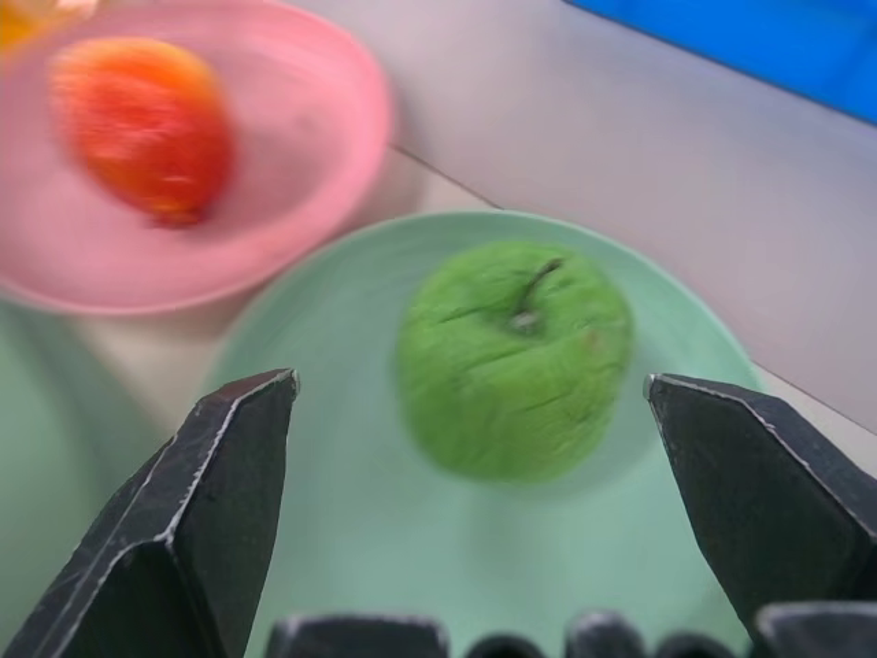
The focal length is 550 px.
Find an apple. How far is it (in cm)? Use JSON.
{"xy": [514, 357], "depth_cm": 14.4}
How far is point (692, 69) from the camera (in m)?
0.32
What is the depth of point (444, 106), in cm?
29.2
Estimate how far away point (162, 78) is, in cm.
20.0
